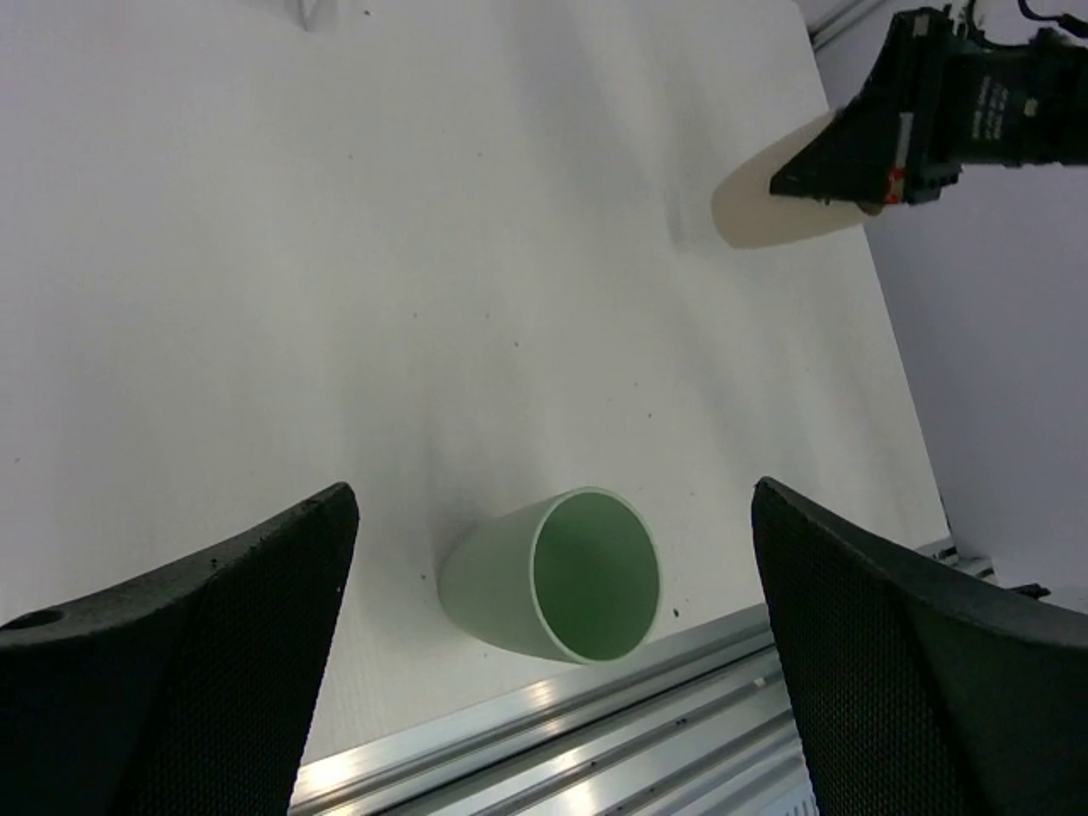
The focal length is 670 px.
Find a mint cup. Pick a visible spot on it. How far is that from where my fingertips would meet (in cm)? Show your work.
Where the fingertips would meet: at (546, 494), depth ≈ 14.9 cm
Mint cup: at (556, 578), depth ≈ 36.2 cm
Ahead = object depth − fingertip depth = 36.2 − 14.9 = 21.3 cm
Right of the fingertips ≈ 0.3 cm
Down from the fingertips ≈ 7.2 cm
Straight-line distance = √(ahead² + right² + down²) = √(21.3² + 0.3² + 7.2²) = 22.5 cm
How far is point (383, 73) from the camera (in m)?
0.424
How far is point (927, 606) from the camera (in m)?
0.077
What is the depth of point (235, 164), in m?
0.350
